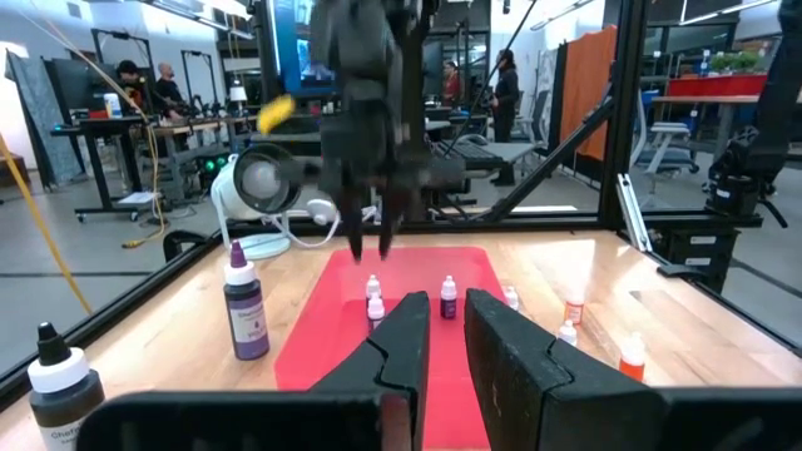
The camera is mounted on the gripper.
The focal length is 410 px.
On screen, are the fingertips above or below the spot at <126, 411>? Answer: above
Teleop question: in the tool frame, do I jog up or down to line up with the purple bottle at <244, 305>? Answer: down
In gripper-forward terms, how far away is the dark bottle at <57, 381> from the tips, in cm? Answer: 10
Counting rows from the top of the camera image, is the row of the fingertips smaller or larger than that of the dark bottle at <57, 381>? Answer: smaller
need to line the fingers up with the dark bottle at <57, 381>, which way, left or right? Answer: left
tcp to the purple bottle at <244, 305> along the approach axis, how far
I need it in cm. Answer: 24
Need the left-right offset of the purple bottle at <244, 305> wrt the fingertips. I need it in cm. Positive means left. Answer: 16
